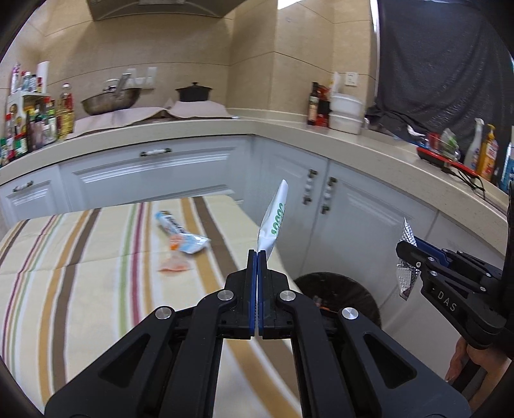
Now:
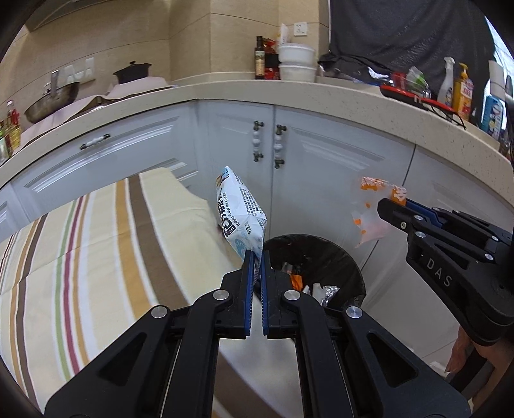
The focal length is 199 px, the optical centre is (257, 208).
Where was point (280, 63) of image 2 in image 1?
[331, 111]
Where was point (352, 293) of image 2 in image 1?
hidden
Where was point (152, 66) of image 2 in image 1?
[212, 91]
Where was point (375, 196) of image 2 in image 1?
moved
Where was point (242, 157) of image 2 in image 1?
[292, 197]
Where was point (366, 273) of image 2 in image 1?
[383, 312]
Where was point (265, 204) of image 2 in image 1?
[303, 242]
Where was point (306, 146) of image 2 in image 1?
[351, 199]
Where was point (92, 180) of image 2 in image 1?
[145, 188]
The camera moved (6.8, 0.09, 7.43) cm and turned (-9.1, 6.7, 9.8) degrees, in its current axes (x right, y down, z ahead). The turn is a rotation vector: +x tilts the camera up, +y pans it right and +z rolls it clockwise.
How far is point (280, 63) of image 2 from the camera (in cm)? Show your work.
Match in image 1: (331, 111)
Lens distortion: too large to triangulate
Estimated depth ≈ 75.2 cm
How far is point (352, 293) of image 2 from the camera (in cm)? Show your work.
Match in image 1: hidden, so can't triangulate
Estimated depth ≈ 36.3 cm
